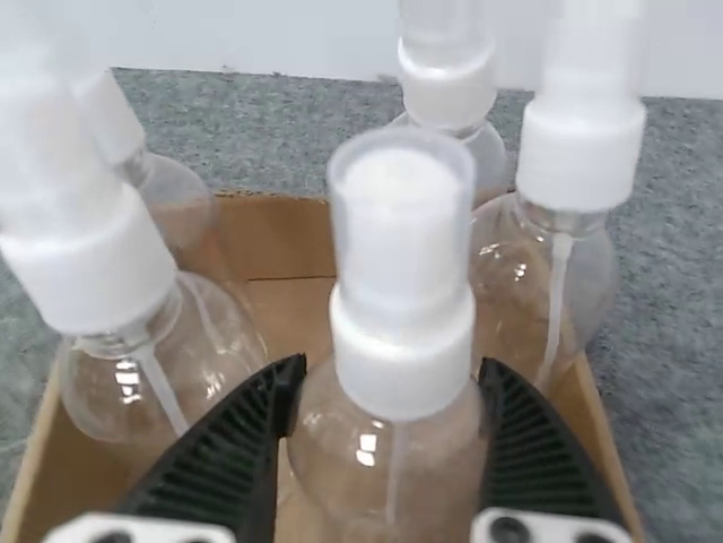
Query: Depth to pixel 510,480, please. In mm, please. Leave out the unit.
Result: 87
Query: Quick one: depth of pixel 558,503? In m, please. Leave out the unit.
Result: 0.083
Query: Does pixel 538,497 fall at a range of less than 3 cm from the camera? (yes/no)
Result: No.
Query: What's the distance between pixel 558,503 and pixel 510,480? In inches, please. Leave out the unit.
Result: 0.3
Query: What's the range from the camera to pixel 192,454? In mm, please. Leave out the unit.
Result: 92
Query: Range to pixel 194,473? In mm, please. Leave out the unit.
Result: 88
